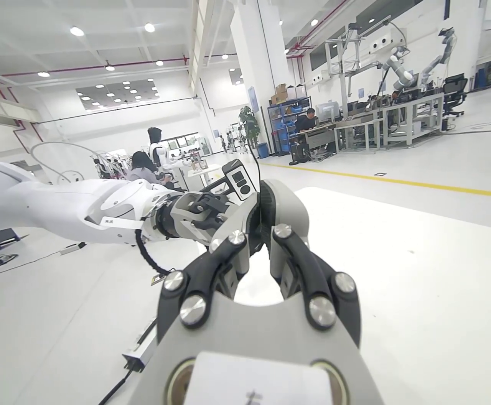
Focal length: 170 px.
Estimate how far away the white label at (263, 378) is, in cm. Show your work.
Real size ≈ 3.5 cm
Opposite edges: (191, 378), (328, 378)
Size in pixels = 328 - 191 = 137 px
Distance = focal length × real size / size in pixels = 170 × 3.5 / 137 = 4.3 cm
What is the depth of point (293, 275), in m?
0.08
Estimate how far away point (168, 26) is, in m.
4.61
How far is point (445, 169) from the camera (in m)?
1.96
